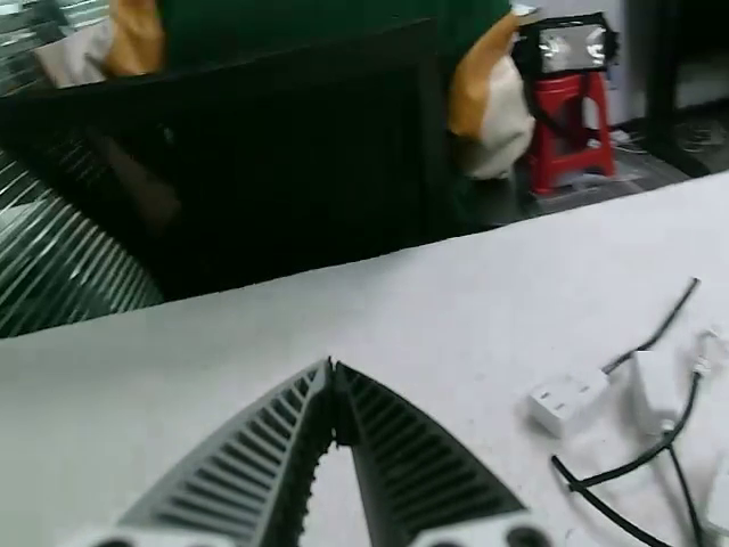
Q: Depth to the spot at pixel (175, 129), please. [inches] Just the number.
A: 18.9
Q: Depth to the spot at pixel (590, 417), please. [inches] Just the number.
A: 13.3
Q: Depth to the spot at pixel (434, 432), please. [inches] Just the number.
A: 4.0
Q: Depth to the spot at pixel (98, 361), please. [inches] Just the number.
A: 20.6
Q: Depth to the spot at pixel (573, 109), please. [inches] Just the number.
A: 79.9
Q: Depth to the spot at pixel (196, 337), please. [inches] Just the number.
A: 20.4
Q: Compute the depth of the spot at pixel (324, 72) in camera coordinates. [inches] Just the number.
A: 16.9
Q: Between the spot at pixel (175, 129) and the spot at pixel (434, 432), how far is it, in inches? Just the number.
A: 18.0
